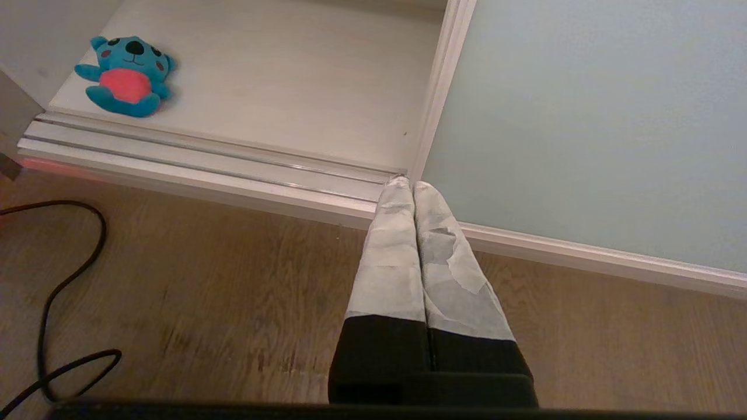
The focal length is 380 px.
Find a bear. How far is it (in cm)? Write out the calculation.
Pixel: (133, 69)
Edge pixels: (105, 109), (145, 42)
Apparent size = √((145 - 105)² + (109 - 42)²) = 78 px
Actual size ≈ 15.6 cm
Depth = focal length · actual size / apparent size = 380 · 15.6 / 78 = 76.0 cm
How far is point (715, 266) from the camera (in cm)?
70.0
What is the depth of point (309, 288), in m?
0.71
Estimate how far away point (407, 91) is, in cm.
82.1
